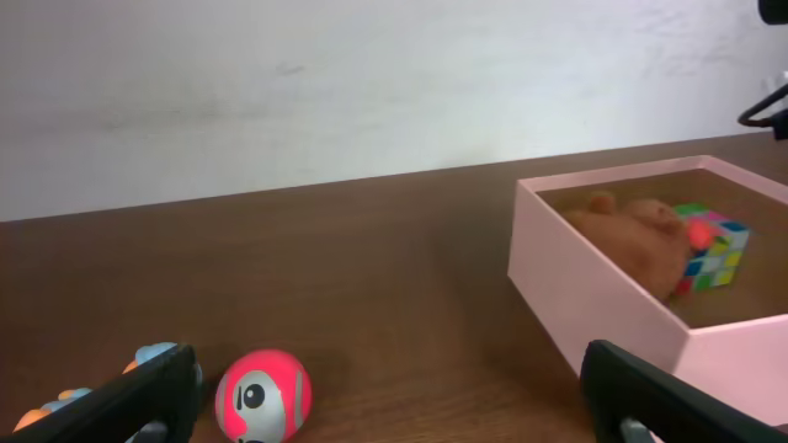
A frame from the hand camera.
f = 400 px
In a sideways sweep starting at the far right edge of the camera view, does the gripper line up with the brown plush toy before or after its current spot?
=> before
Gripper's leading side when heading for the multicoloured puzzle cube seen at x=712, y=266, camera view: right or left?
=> right
